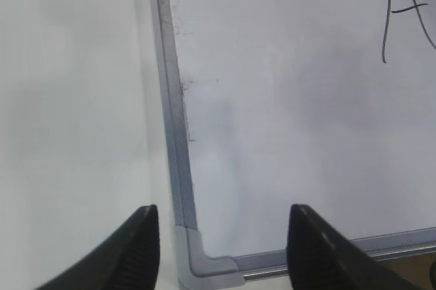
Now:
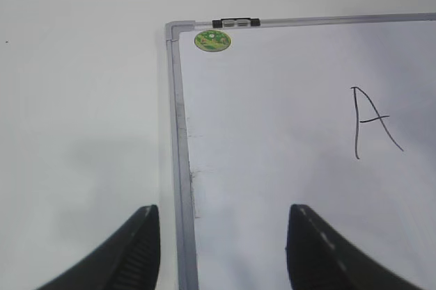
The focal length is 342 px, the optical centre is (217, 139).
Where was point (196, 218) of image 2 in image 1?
[190, 140]
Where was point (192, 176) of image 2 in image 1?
[183, 88]
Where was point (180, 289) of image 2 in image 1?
[177, 224]
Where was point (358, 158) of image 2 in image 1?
[384, 61]
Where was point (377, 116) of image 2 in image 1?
[413, 4]
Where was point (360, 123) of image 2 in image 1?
[391, 14]
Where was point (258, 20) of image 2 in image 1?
out of view
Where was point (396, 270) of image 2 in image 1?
[413, 195]
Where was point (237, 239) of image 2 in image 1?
[238, 165]
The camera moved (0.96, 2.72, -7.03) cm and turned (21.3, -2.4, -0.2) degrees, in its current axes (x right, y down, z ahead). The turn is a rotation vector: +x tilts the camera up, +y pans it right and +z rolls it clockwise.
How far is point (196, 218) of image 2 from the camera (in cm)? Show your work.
Match in image 1: (190, 140)
Lens distortion: small
Without the rotation = (190, 140) rotated by (-21.3, 2.4, 0.2) degrees = (203, 273)
Disparity in y = 273 - 218 = 55 px
Pixels from centre = 273 - 139 = 134 px
Depth = (focal length * move down - pixels from centre * move ahead) / disparity = (342 * 2.72 - 134 * (-7.03)) / 55 = (930.24 - (-942.02)) / 55 = 1872.26 / 55 = 34.0 cm
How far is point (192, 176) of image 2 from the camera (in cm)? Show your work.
Match in image 1: (183, 88)
Lens distortion: small
Without the rotation = (183, 88) rotated by (-21.3, 2.4, 0.2) degrees = (197, 217)
Disparity in y = 217 - 176 = 41 px
Pixels from centre = 217 - 139 = 78 px
Depth = (focal length * move down - pixels from centre * move ahead) / disparity = (342 * 2.72 - 78 * (-7.03)) / 41 = (930.24 - (-548.34)) / 41 = 1478.58 / 41 = 36.1 cm
